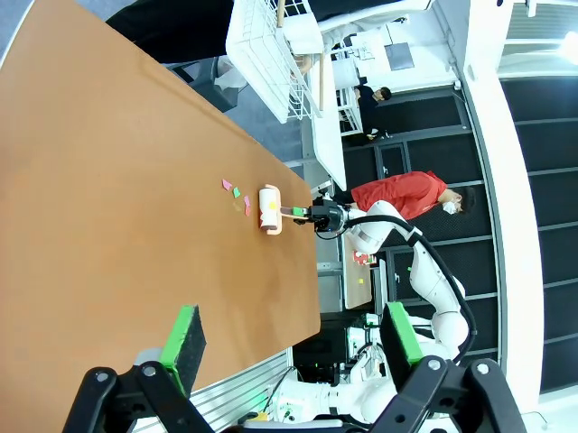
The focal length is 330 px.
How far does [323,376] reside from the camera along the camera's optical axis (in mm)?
1750

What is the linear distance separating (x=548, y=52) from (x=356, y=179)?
2.896 metres

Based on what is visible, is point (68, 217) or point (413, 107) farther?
point (413, 107)

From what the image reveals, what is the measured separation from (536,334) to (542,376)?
522 mm

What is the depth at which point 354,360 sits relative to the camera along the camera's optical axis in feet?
5.645

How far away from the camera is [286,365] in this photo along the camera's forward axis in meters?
1.097

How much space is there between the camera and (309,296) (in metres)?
1.145

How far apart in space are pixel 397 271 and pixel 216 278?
111.63 inches

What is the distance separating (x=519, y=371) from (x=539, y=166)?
2083 mm

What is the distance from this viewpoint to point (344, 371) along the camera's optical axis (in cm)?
169.2

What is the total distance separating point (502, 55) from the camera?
278.8cm

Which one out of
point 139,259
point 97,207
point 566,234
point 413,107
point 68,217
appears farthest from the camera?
point 413,107

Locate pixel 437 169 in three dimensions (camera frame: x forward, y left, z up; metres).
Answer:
(3.182, -1.567, 0.551)

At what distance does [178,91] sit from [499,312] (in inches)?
133.25

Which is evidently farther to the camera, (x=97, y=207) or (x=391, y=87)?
(x=391, y=87)

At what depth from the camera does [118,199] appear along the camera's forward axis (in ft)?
1.397

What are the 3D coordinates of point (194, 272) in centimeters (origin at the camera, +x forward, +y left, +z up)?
(56.5, 16.8, -9.2)

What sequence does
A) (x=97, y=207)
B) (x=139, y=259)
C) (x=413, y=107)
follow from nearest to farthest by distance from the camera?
(x=97, y=207) < (x=139, y=259) < (x=413, y=107)

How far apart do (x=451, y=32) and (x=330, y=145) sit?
2705 millimetres

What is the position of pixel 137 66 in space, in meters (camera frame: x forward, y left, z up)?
(0.481, 0.261, 0.268)

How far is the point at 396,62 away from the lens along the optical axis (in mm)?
3064

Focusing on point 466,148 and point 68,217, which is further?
point 466,148

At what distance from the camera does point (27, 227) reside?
283 mm
